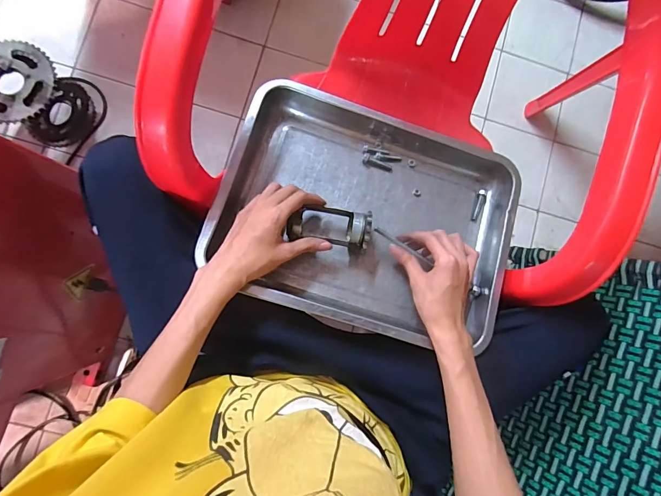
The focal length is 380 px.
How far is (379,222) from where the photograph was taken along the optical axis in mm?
554

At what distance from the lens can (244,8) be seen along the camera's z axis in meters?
1.00

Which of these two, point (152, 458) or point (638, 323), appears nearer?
point (152, 458)

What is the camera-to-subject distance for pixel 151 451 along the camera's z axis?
33.0 centimetres

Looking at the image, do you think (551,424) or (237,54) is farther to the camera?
(237,54)

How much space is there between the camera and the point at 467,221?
0.56 meters

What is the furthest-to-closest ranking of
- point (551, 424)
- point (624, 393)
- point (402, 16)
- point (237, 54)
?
point (237, 54) > point (551, 424) > point (624, 393) > point (402, 16)

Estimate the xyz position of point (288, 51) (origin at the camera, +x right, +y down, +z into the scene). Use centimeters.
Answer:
(-10.8, -51.7, 101.4)

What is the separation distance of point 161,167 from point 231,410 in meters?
0.27

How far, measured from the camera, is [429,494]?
0.54m

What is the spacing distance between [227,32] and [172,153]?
0.73m

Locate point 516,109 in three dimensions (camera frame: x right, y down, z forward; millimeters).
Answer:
(520, -388, 1049)

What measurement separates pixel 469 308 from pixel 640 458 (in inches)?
14.30

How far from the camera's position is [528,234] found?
1.01 meters

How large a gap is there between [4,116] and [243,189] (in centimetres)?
62.5

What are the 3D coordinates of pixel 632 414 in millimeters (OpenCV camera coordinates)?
(485, 266, 591)

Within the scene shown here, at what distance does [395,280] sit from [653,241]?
3.222 feet

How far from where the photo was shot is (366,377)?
0.55 m

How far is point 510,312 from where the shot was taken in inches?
20.77

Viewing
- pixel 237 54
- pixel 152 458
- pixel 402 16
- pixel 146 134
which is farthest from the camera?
pixel 237 54

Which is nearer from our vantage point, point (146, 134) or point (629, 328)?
point (146, 134)

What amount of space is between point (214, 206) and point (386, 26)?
347 millimetres

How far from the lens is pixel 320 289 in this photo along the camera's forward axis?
527 millimetres
